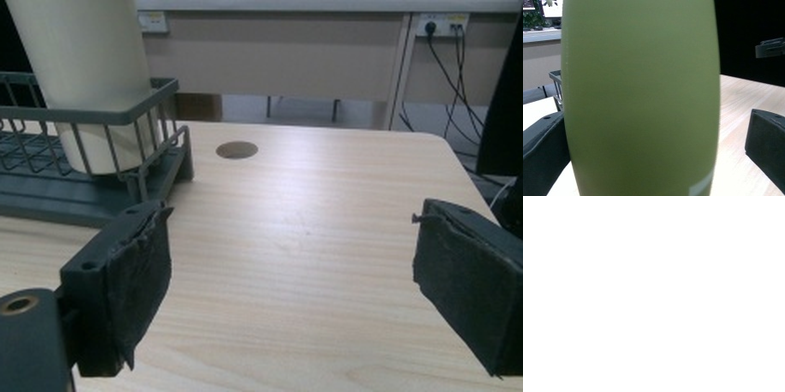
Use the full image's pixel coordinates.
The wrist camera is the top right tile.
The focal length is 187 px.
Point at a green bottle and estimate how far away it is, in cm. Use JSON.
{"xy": [640, 102], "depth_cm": 5.2}
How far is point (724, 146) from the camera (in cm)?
29.3
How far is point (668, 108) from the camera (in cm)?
5.4
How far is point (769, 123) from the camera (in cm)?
8.2
